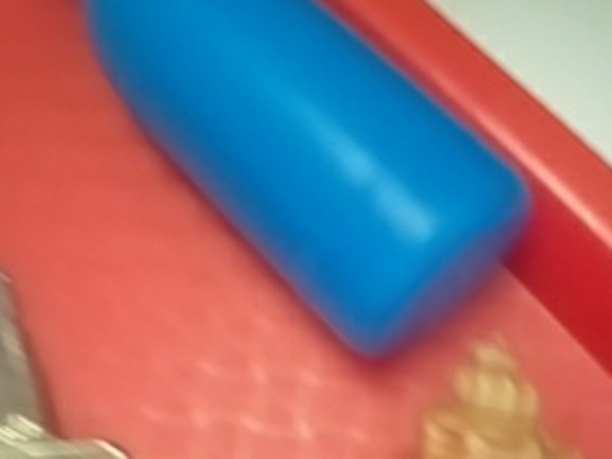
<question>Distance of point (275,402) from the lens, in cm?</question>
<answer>11.6cm</answer>
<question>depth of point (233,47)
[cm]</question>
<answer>11.5cm</answer>
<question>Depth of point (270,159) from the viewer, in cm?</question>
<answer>10.9cm</answer>
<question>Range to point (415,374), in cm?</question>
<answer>11.6cm</answer>
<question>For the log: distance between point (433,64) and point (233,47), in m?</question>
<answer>0.031m</answer>
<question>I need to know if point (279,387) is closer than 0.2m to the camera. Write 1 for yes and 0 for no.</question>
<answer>1</answer>
